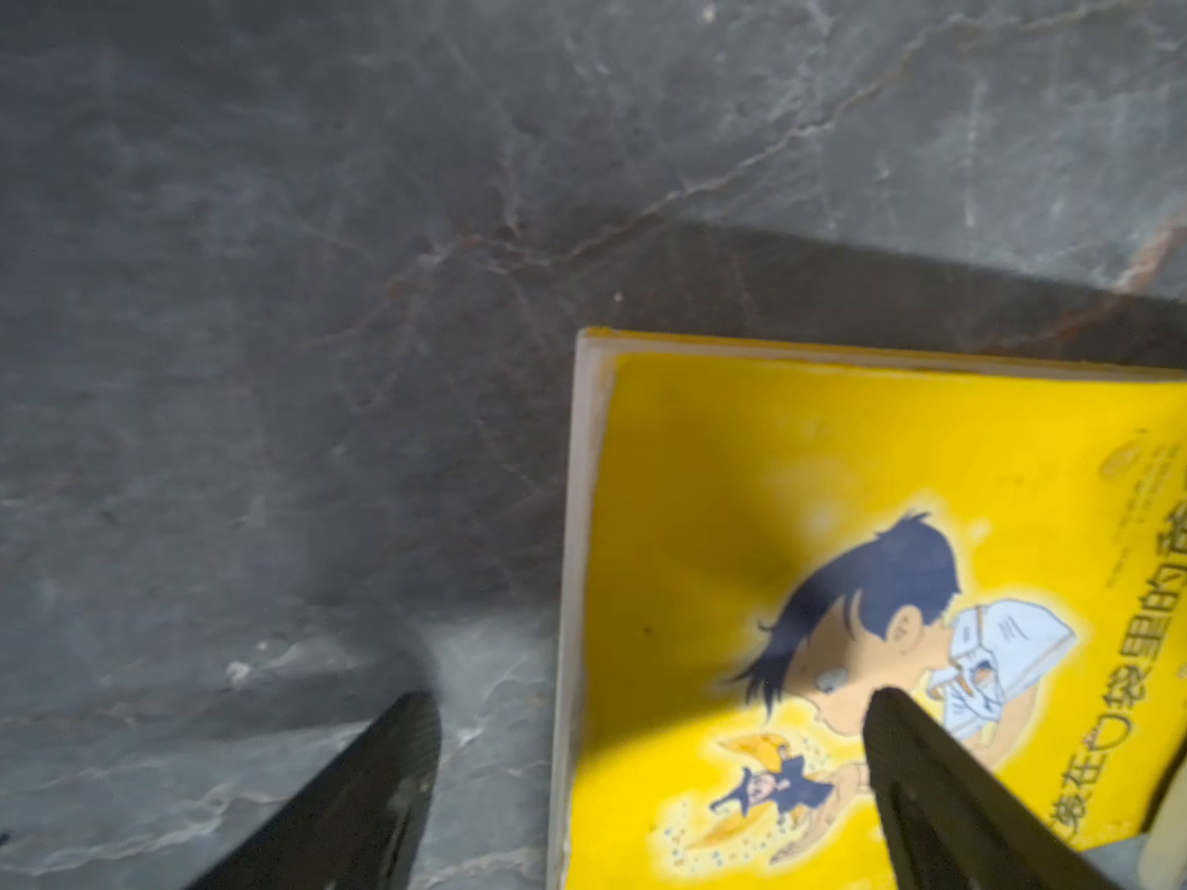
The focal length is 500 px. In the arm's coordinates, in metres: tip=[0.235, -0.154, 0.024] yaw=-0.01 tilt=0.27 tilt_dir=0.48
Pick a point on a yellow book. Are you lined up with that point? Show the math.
Yellow book: pixel (844, 523)
Where the gripper would land: (639, 727)
Offset right in the picture ≈ 0.035 m
Offset up in the picture ≈ 0.038 m
Picture right, in the arm's axes = (cos(yaw), sin(yaw)) = (cos(-0.01), sin(-0.01)) = (1.000, -0.010)
Picture up, in the arm's axes = (-sin(yaw), cos(yaw)) = (0.010, 1.000)
Move = offset right × picture right + offset up × picture up = 0.035 × (1.000, -0.010) + 0.038 × (0.010, 1.000) = (0.035, 0.038) m
Target = tip + move = (0.235, -0.154) + (0.035, 0.038) = (0.270, -0.116) m
Distance to move = √(0.035² + 0.038²) = 0.052 m
Lined up (within 0.02 m)? 0.052 ≥ 0.02, so no
